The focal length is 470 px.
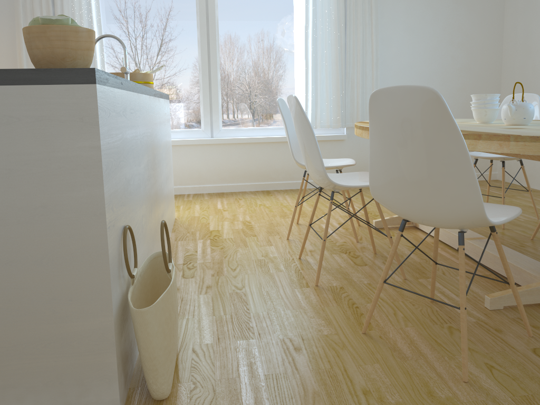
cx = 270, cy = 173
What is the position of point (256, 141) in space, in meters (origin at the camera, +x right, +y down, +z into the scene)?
(-0.14, -0.32, 4.63)

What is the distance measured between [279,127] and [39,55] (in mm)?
3498

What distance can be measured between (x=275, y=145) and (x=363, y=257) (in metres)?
2.29

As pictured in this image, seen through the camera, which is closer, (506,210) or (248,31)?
(506,210)

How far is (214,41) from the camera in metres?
4.55

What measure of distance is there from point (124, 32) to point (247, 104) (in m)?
1.35

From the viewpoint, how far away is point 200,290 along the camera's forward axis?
2.18 m

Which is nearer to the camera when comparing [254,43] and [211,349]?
[211,349]

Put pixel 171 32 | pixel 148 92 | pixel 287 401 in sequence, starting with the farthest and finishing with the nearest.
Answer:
pixel 171 32, pixel 148 92, pixel 287 401

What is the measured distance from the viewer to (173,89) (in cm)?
459

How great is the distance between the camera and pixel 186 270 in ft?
8.08

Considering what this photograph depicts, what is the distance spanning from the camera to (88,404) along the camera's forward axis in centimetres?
127

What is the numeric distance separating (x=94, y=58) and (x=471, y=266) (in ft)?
11.8

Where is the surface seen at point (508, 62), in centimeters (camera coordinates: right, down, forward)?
(247, -114, 482)

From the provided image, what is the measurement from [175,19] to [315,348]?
371cm

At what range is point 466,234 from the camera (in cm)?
266

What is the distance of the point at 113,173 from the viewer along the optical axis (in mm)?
1323

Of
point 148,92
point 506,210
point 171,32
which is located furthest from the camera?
point 171,32

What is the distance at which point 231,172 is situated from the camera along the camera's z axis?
4691 mm

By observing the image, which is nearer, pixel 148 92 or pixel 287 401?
pixel 287 401

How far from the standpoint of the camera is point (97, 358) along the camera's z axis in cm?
126

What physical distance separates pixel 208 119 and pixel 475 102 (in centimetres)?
272

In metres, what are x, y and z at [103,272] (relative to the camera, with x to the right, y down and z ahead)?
(-0.44, 0.26, 1.23)
